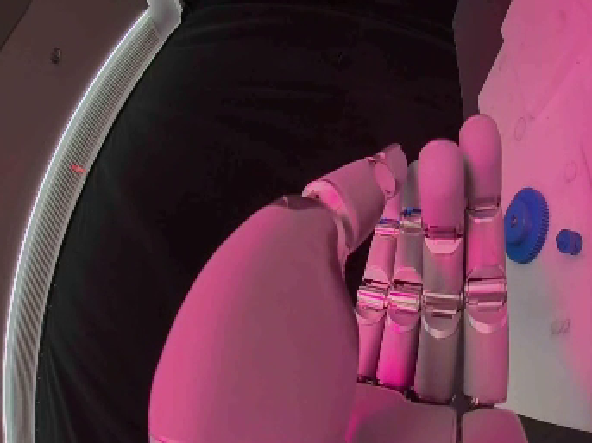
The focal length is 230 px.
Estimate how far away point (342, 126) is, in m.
0.737
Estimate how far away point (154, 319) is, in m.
0.590
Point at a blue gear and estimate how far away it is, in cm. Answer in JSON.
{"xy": [525, 226], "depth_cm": 16.9}
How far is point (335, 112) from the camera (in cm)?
75.6
